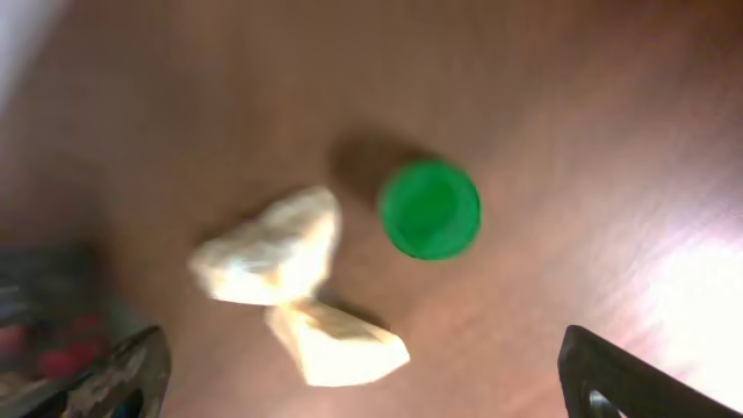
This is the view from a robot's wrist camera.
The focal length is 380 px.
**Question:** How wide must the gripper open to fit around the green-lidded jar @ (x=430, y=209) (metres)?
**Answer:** roughly 0.07 m

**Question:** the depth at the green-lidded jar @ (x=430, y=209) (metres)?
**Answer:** The depth is 0.25 m.

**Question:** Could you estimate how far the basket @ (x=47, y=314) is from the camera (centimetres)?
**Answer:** Looks like 35 cm.

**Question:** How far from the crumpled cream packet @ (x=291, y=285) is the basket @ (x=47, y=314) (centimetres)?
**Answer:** Roughly 25 cm.

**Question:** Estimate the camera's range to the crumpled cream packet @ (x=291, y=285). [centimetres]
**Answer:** Its depth is about 30 cm.

